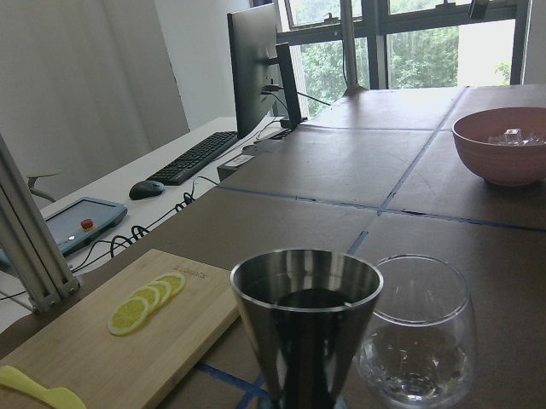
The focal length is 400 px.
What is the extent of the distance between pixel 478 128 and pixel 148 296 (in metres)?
0.663

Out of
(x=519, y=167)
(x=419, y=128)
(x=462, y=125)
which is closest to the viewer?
(x=519, y=167)

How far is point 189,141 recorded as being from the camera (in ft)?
5.484

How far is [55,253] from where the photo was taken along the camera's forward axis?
1.980ft

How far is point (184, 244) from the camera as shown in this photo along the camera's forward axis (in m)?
0.716

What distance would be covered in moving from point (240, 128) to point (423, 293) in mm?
896

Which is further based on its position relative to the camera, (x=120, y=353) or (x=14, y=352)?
(x=14, y=352)

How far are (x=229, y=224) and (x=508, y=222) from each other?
46.1 centimetres

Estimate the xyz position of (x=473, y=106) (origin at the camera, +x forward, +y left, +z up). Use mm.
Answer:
(1071, -539, 270)

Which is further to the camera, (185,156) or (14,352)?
(185,156)

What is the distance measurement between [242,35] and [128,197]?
594mm

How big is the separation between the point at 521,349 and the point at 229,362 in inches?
12.36

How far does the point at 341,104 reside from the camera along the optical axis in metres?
1.330

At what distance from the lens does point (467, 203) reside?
0.662 m

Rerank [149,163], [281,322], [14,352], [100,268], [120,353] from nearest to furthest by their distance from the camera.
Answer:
[281,322]
[120,353]
[14,352]
[100,268]
[149,163]

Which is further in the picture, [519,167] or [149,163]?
[149,163]

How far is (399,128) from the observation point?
3.389ft

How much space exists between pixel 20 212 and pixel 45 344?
186mm

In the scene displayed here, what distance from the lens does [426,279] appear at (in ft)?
0.855

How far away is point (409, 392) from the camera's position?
9.21 inches

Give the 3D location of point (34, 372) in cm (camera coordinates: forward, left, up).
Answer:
(48.1, 29.1, -20.3)

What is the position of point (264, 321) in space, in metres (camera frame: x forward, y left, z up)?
(0.155, 0.004, -0.045)

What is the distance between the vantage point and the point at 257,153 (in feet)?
3.897
